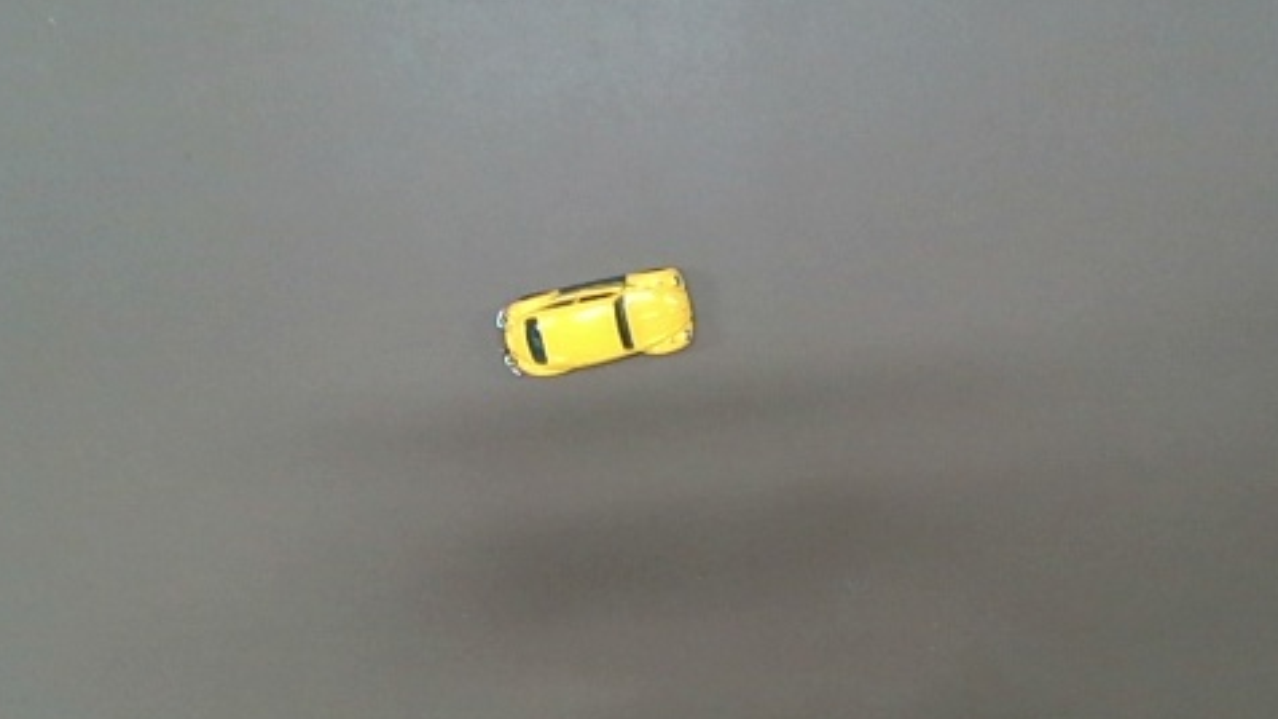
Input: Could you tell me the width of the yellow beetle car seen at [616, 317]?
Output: 1.8 inches
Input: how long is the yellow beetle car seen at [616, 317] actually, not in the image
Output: 4.1 inches
